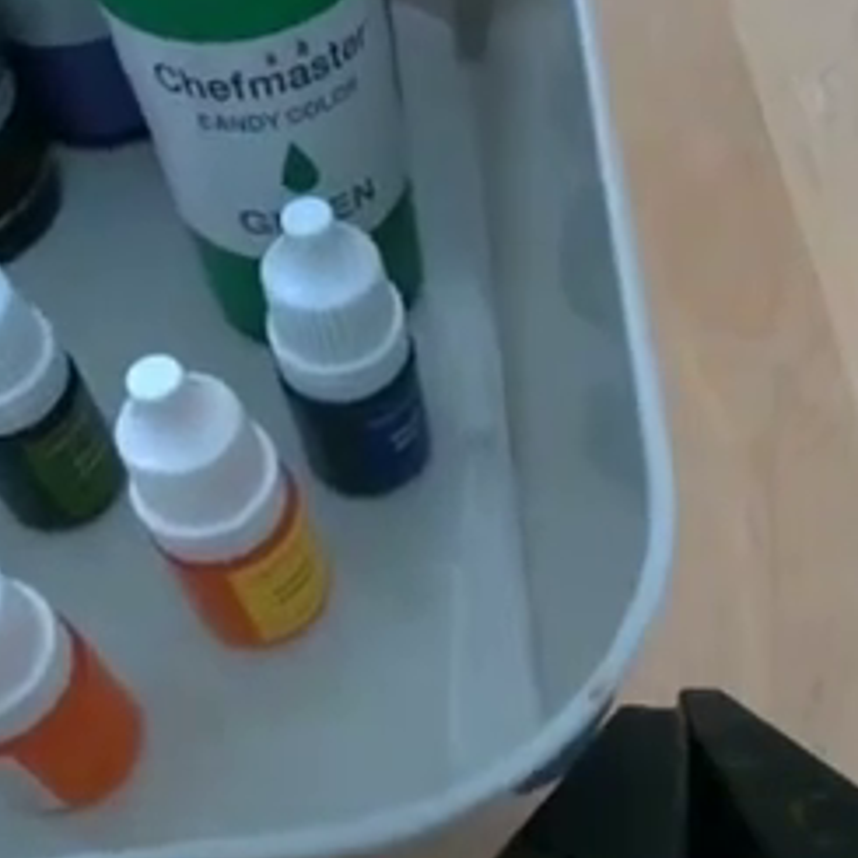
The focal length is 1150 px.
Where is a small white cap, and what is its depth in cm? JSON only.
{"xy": [337, 341], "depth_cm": 14.7}
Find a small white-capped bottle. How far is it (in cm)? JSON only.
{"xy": [5, 684], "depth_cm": 12.6}
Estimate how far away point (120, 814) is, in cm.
15.4
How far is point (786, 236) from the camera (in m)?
0.20
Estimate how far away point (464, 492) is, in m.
0.18
